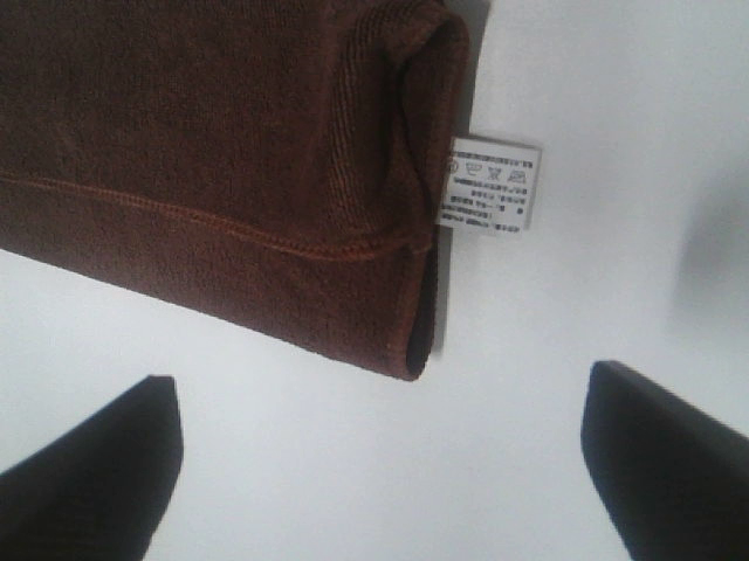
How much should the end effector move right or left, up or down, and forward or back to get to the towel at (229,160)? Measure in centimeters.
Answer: 4.5 cm to the left, then 3.5 cm up, then 8.6 cm forward
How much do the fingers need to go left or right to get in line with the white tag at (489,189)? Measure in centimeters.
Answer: 3.4 cm to the right
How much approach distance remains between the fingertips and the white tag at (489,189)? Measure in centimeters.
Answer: approximately 6.1 cm
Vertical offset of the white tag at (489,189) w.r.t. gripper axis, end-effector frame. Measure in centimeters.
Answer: 3.1 cm up
